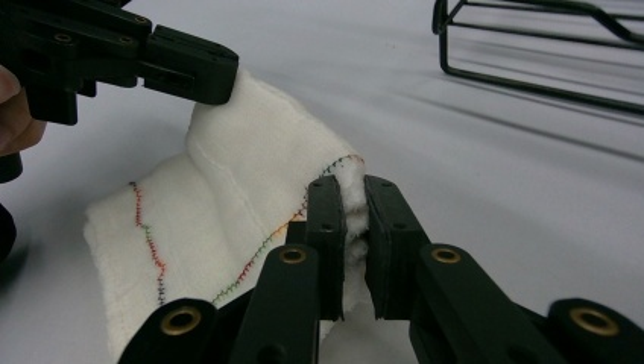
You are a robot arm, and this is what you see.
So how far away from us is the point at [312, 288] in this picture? 5.9 centimetres.
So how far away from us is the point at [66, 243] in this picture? 20.5 centimetres.
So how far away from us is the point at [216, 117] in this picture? 17.3 centimetres.
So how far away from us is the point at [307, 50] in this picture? 24.8 centimetres.
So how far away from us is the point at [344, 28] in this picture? 25.1 centimetres.
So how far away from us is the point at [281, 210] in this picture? 13.0 centimetres.
